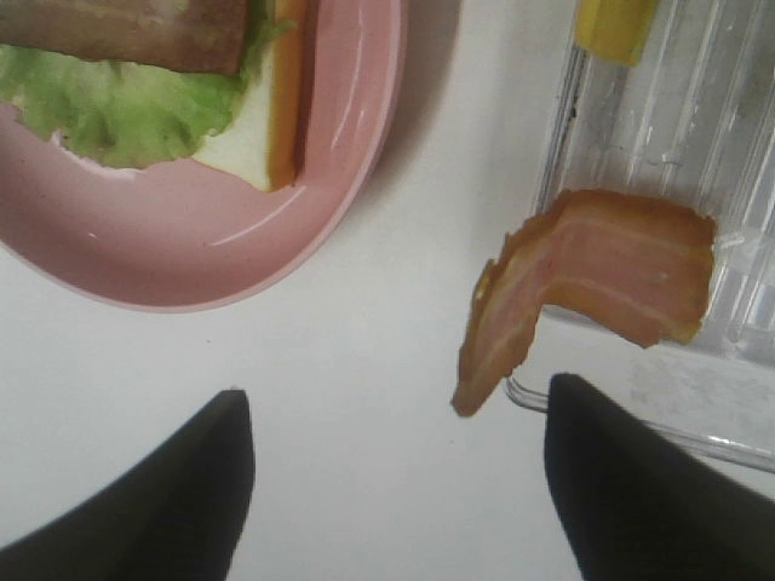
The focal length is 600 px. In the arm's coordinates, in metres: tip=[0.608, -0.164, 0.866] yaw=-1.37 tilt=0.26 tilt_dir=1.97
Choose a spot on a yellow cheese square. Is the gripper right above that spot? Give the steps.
Yellow cheese square: pixel (615, 24)
Where the gripper would land: (476, 243)
Gap right in the image ~ 0.034 m
Gap up in the image ~ 0.077 m
Image right, in the arm's axes = (cos(yaw), sin(yaw)) = (cos(-1.37), sin(-1.37)) = (0.199, -0.980)
Image up, in the arm's axes = (-sin(yaw), cos(yaw)) = (0.980, 0.199)
Move = gap right * image right + gap up * image up = 0.034 * (0.199, -0.980) + 0.077 * (0.980, 0.199) = (0.082, -0.018) m
Target = tip + move = (0.608, -0.164) + (0.082, -0.018) = (0.690, -0.182) m
Distance to move = sqrt(0.082**2 + (-0.018)**2) = 0.084 m
Lined up (within 0.02 m)? 0.084 >= 0.02, so no
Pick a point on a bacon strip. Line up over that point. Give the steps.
Bacon strip: pixel (606, 285)
Where the gripper would land: (476, 243)
Gap right in the image ~ 0.043 m
Gap up in the image ~ 0.004 m
Image right, in the arm's axes = (cos(yaw), sin(yaw)) = (cos(-1.37), sin(-1.37)) = (0.199, -0.980)
Image up, in the arm's axes = (-sin(yaw), cos(yaw)) = (0.980, 0.199)
Move = gap right * image right + gap up * image up = 0.043 * (0.199, -0.980) + 0.004 * (0.980, 0.199) = (0.012, -0.041) m
Target = tip + move = (0.608, -0.164) + (0.012, -0.041) = (0.620, -0.205) m
Distance to move = sqrt(0.012**2 + (-0.041)**2) = 0.043 m
Already lined up (within 0.02 m)? 0.043 >= 0.02, so no
